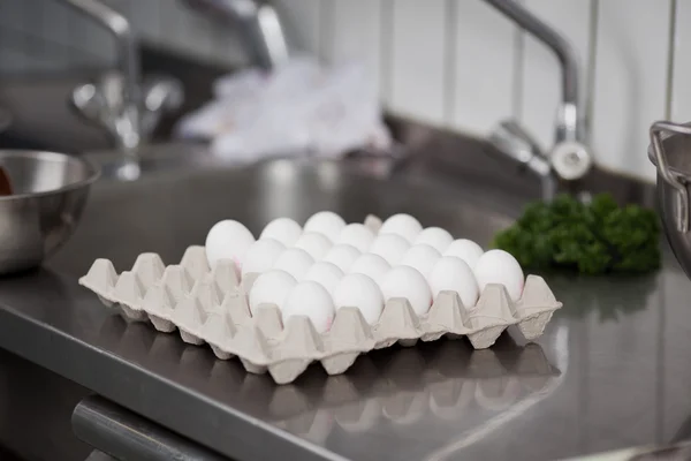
less depth (the white plastic bag vs the leafy green herb) - The leafy green herb
depth to the white egg seen at (310, 305) - 142cm
the surface at (605, 248) farther than the egg carton seen at (297, 339) by - 32cm
the surface at (171, 13) depth beyond the surface at (150, 163) - 70cm
3D distance between the white egg seen at (310, 305) and the egg carton seen at (297, 339) - 5cm
the surface at (70, 340) depth value - 150cm
estimated 3D distance, the leafy green herb seen at (584, 236) to the white plastic bag seen at (291, 112) - 68cm
distance the surface at (150, 163) to the surface at (70, 340) - 76cm
